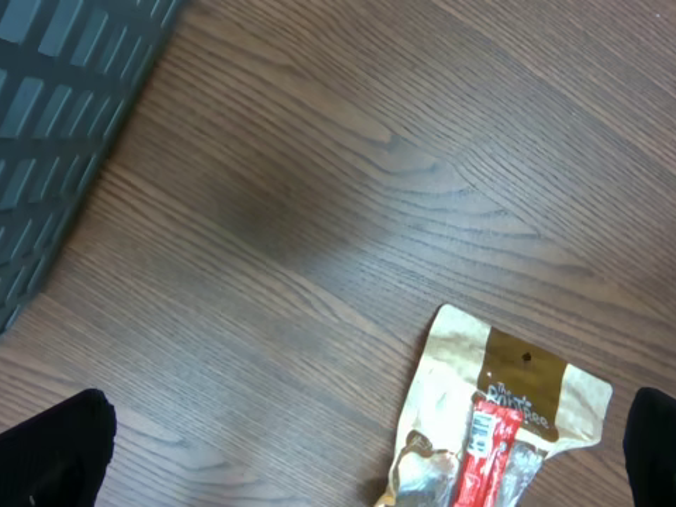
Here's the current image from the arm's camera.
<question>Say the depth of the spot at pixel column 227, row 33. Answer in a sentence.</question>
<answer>It's roughly 31.3 cm from the lens.</answer>
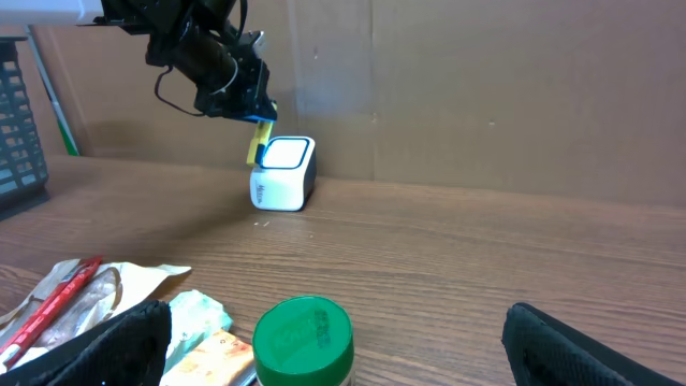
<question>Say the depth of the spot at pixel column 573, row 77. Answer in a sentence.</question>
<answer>It's roughly 49.1 cm from the lens.</answer>
